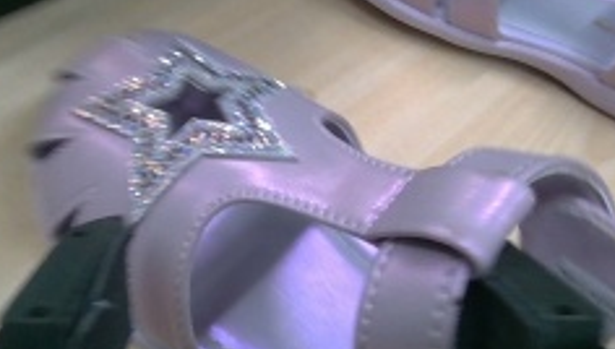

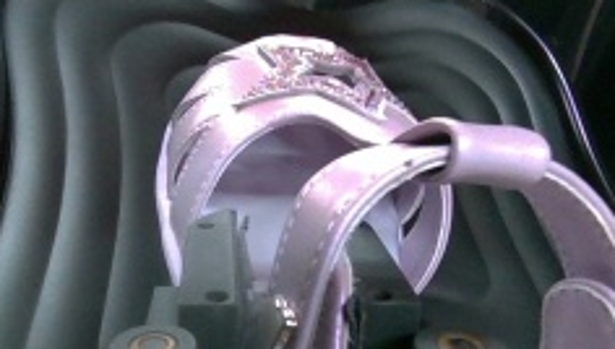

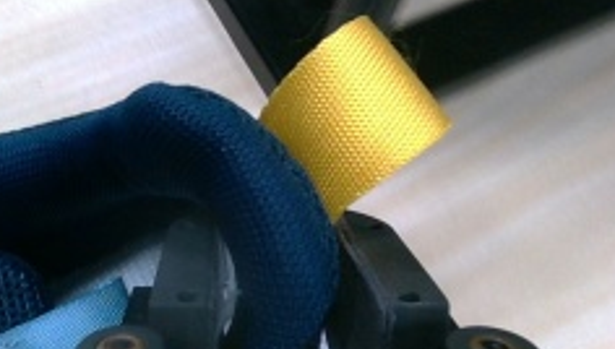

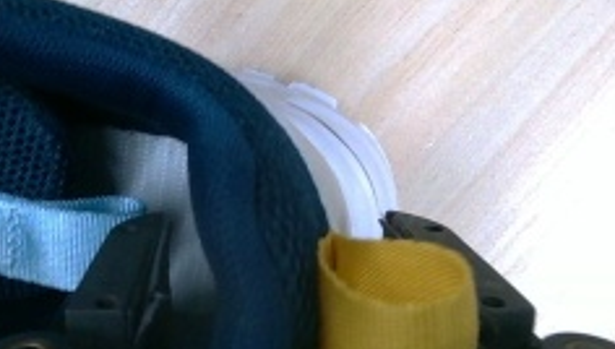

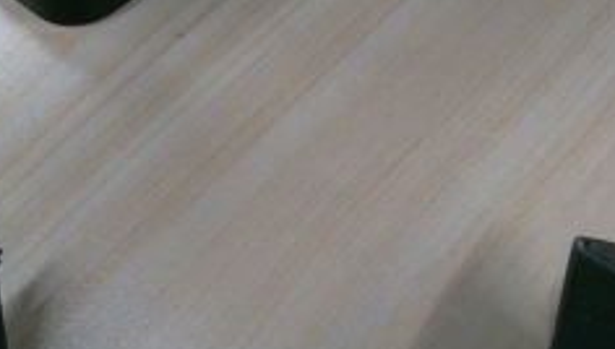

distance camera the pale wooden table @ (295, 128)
Maybe 120 millimetres.
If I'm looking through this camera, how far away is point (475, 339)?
Estimated at 102 millimetres.
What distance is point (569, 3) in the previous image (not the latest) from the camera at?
About 179 millimetres.
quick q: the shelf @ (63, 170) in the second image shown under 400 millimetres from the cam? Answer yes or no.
Yes
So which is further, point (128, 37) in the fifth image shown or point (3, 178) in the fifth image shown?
That's point (128, 37) in the fifth image shown.
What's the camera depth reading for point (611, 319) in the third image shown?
Point (611, 319) in the third image shown sits about 194 millimetres away.
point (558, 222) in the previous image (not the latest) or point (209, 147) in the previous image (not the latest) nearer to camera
The closer one is point (209, 147) in the previous image (not the latest).
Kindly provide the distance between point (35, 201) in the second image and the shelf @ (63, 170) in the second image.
Around 16 millimetres.
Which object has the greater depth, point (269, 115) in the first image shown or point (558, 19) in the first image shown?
Point (558, 19) in the first image shown is further.
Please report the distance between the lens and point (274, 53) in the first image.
I'd estimate 201 millimetres.
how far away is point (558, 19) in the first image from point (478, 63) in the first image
I'd say 30 millimetres.
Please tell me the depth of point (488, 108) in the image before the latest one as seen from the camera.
It's 177 millimetres away.
